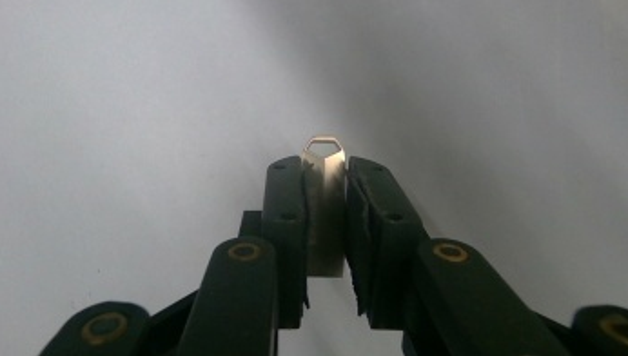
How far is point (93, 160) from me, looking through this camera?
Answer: Roughly 12.5 cm.
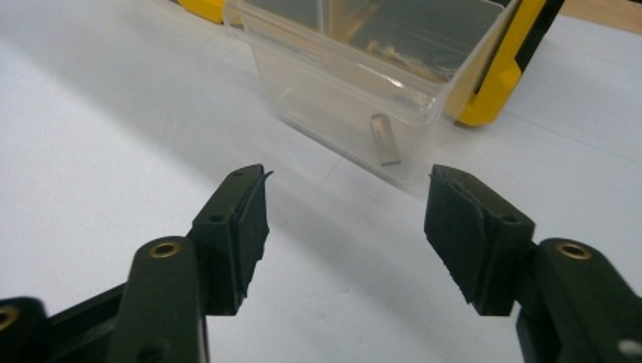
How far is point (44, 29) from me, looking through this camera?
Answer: Roughly 33.3 cm.
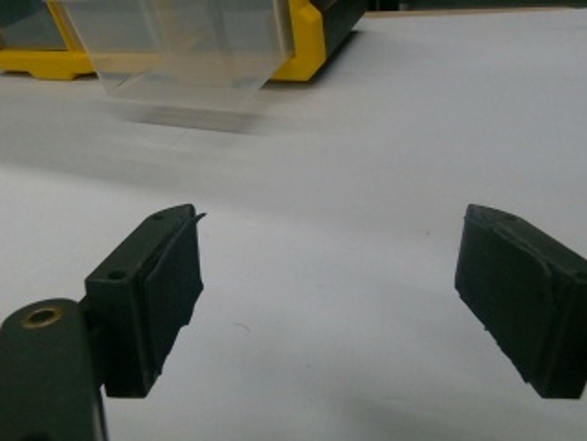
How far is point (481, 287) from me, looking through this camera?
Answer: Roughly 9.3 cm.
